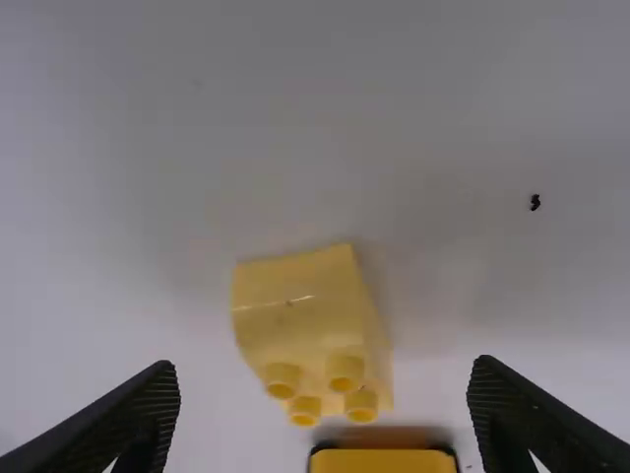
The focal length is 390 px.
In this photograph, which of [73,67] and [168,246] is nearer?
[73,67]

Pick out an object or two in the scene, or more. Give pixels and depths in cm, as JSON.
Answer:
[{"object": "paler yellow block", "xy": [304, 325], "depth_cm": 8.8}]

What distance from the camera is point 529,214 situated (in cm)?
8.5

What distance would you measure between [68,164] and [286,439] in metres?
0.142

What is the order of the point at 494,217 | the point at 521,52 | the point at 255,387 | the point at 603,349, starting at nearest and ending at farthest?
the point at 521,52, the point at 494,217, the point at 603,349, the point at 255,387

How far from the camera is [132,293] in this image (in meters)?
0.113

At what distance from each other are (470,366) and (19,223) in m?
0.136

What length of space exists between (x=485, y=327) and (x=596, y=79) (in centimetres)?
7.0

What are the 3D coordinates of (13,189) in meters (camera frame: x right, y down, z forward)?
(-0.074, -0.012, 0.091)

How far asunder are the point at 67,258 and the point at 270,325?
0.203ft

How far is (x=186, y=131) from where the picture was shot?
7.8cm

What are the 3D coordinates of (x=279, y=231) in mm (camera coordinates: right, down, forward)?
(-11, -2, 93)

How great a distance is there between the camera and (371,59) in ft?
0.219

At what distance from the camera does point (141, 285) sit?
11.0cm

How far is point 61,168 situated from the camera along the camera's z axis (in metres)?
0.086

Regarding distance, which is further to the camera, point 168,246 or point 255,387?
point 255,387

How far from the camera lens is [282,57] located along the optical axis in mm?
67

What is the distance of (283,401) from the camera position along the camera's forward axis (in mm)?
106
